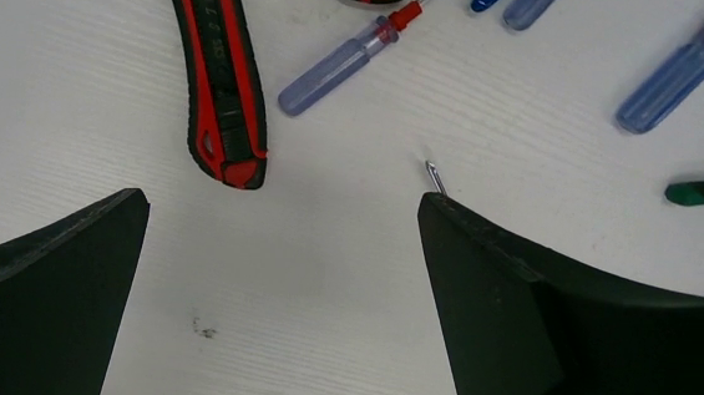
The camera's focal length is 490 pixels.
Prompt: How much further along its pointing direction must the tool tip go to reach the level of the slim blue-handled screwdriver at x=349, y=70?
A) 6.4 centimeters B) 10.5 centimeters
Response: B

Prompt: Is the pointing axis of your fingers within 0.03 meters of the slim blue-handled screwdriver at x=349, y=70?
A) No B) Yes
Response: A

